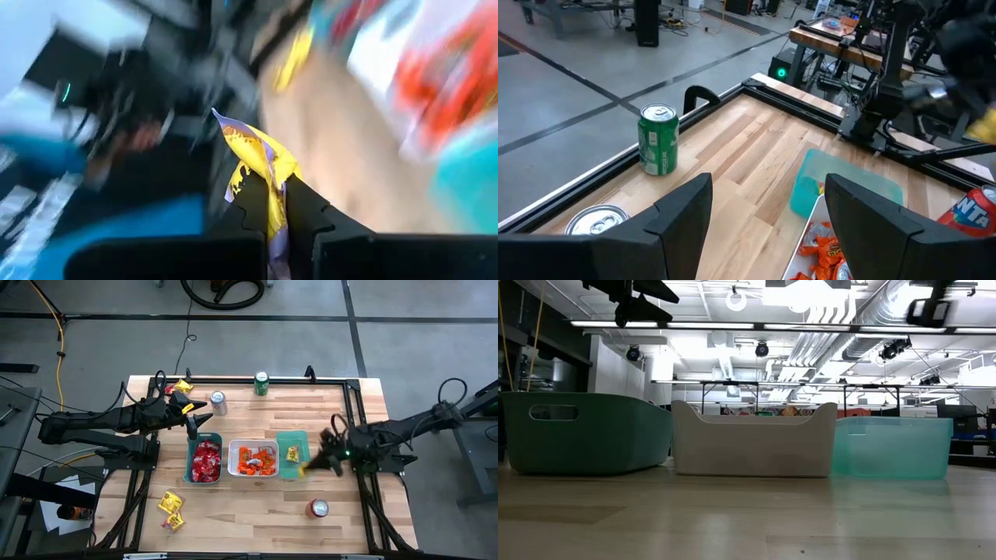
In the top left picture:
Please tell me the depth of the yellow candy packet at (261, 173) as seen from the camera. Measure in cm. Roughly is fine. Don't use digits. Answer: Ten centimetres.
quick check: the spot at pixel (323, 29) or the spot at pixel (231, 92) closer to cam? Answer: The spot at pixel (323, 29).
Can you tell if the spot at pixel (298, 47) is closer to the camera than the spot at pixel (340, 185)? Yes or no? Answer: No.
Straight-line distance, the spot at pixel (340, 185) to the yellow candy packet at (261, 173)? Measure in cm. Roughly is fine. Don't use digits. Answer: Thirty-one centimetres.
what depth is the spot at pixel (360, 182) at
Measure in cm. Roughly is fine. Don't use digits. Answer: Thirty-five centimetres.
